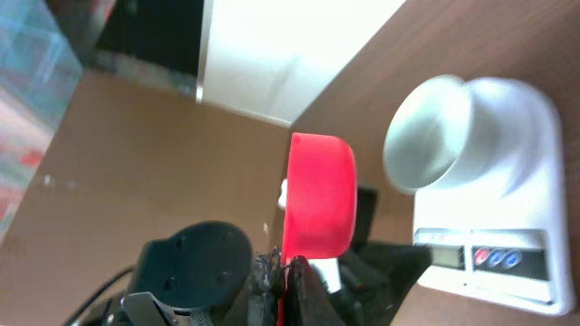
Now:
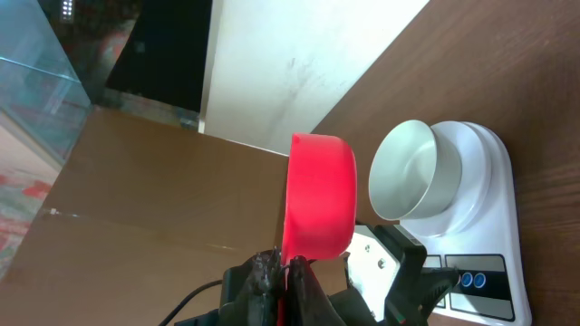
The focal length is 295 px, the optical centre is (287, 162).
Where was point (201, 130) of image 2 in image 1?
[199, 98]
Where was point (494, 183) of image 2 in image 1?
[536, 151]
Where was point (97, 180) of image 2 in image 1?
[92, 148]
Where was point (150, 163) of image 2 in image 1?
[147, 131]
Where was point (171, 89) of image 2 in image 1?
[167, 52]
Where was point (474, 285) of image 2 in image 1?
[504, 263]
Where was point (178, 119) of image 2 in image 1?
[176, 85]
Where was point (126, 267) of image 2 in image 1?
[125, 237]
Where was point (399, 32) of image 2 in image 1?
out of view
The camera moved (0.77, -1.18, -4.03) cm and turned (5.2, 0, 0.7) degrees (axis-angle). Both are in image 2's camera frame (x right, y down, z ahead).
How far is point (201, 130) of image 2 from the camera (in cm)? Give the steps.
Match in image 1: (199, 98)
Lens distortion: small
Without the rotation = (199, 98) rotated by (-5.2, 0, -0.7) degrees = (200, 127)
Shift in y = 127 − 130 = -3 px, too small to triangulate
Estimated depth ≈ 115.5 cm
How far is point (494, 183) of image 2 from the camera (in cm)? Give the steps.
Match in image 1: (536, 151)
Lens distortion: small
Without the rotation = (536, 151) rotated by (-5.2, 0, -0.7) degrees = (536, 175)
Shift in x = 536 − 494 = 42 px
Pixels from centre = 536 − 287 = 249 px
Depth = (focal length × move right − pixels from centre × move ahead) ÷ shift = (295 × 0.77 − 249 × (-4.03)) ÷ 42 = (227.15 − (-1003.47)) ÷ 42 = 1230.62 ÷ 42 = 29.3 cm
